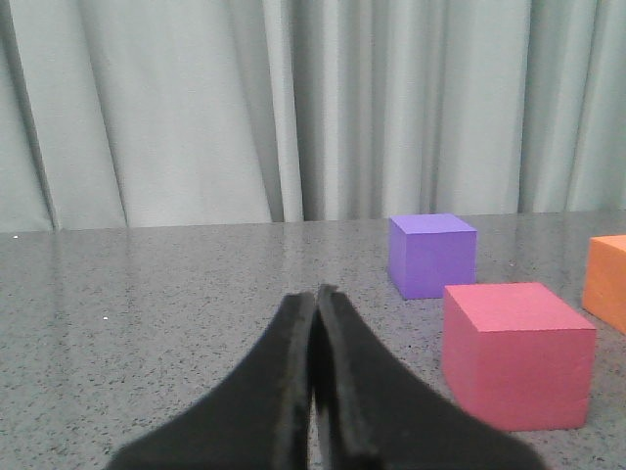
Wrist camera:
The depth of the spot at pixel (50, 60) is 59.5 cm.
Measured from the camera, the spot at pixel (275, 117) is 64.5 cm away.
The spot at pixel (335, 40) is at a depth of 61.8 cm.
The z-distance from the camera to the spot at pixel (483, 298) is 27.8 cm.
